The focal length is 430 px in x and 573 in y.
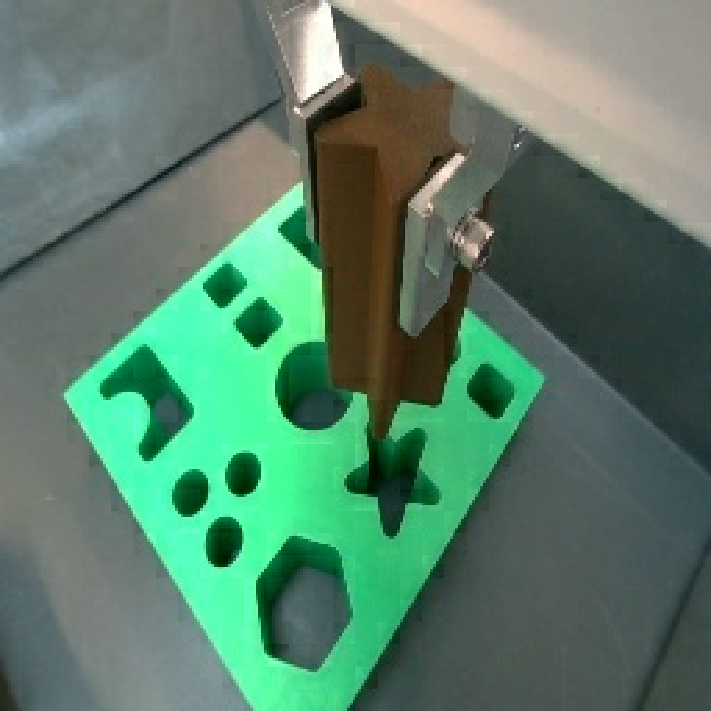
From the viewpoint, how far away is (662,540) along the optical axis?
29.4cm

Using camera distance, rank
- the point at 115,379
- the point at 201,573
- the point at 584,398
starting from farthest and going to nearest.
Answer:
the point at 584,398 → the point at 115,379 → the point at 201,573

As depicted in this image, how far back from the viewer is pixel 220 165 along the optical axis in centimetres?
45.5

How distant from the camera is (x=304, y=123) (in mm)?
127

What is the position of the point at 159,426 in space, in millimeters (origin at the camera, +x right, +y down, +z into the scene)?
(-126, 36, 291)

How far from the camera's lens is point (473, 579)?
0.28m

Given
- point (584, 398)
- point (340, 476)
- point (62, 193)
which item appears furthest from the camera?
point (62, 193)

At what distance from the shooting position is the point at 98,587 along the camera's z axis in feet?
0.91

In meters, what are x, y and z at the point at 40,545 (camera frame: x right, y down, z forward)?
(-0.206, 0.096, 0.288)

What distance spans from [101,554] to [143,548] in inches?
1.07

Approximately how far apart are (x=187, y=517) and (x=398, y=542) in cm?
12.1

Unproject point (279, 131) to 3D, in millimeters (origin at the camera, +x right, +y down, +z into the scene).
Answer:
(-76, -186, 480)

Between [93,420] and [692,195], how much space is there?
30.5 cm

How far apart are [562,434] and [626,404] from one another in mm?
60

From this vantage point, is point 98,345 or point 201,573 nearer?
point 201,573

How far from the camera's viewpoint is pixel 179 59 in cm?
44.7

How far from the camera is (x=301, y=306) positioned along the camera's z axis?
0.32 meters

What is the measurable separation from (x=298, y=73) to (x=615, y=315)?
29.4cm

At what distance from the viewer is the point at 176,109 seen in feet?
1.47

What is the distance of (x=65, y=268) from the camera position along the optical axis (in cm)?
39.3

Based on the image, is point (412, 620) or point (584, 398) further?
point (584, 398)

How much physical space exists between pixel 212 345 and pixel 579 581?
27.2 cm

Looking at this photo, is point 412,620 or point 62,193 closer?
point 412,620
